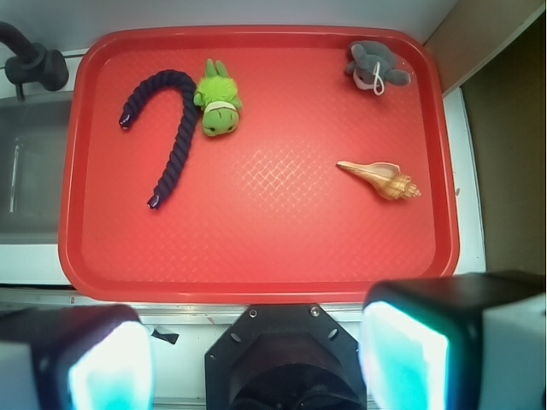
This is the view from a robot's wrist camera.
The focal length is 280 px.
(1) The red tray at (257, 257) from the spot at (421, 235), distance? Use millimetres. Roughly is fine. Say it as you would aloud.
Solution: one hundred seventy-six millimetres
(2) The spot at (133, 121) and the grey plush toy at (375, 65): distance? Use millimetres. Roughly is fine. Say it as you would aloud.
Solution: two hundred fifty-six millimetres
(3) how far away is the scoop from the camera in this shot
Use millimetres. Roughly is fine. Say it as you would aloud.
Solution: not visible
(4) Give the depth of the shell relative to the camera. Use millimetres. Roughly is fine. Say it as you would aloud.
Solution: two hundred seventy-eight millimetres
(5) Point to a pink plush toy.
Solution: no pink plush toy in view
